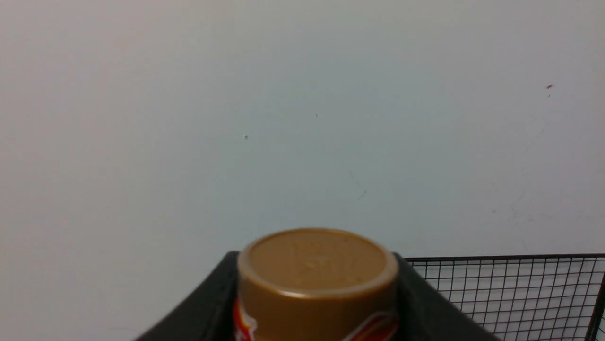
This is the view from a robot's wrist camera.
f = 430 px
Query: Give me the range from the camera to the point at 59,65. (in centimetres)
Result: Roughly 33.1 centimetres.
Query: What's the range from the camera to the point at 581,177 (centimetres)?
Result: Roughly 41.7 centimetres.
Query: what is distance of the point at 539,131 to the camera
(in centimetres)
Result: Roughly 39.6 centimetres.
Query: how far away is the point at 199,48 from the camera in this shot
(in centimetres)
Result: Roughly 33.9 centimetres.
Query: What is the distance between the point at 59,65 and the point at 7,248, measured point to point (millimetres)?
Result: Roughly 165 millimetres.
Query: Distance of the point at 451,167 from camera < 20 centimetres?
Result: No.
